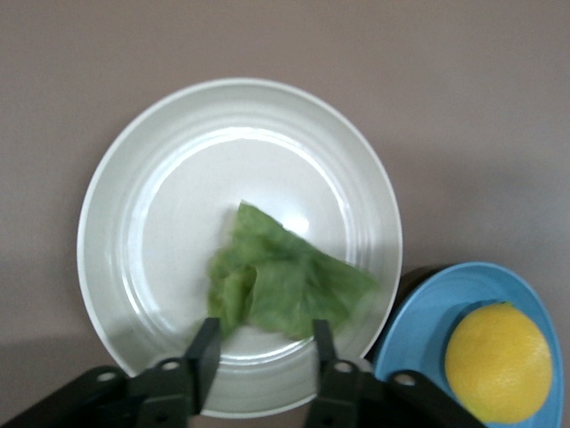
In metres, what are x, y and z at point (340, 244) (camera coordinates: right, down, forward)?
(0.037, 0.019, 0.242)

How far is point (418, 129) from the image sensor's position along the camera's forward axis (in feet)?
0.936

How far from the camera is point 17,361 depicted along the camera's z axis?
175mm

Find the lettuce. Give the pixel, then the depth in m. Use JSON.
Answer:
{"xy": [285, 281], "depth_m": 0.206}

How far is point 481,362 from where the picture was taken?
0.241 m

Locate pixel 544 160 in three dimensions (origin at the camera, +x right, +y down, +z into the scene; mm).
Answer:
(259, -58, 345)

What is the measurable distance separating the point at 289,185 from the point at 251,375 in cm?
12.1

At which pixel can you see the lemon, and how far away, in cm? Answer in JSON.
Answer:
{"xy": [499, 361], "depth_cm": 23.6}

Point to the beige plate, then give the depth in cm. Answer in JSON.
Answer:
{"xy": [179, 178], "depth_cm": 20.6}

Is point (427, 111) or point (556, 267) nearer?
point (427, 111)

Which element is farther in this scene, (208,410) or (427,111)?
(427,111)

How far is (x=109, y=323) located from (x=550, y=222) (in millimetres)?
394

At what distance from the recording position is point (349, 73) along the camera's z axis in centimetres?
26.4

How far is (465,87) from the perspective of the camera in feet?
1.016

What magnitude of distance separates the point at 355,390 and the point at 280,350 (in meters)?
0.117

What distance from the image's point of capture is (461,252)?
0.961 feet

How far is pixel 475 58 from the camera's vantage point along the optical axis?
318 mm

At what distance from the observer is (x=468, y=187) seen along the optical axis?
30.2 cm

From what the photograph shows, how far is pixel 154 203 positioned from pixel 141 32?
4.21 inches

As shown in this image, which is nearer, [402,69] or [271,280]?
[271,280]
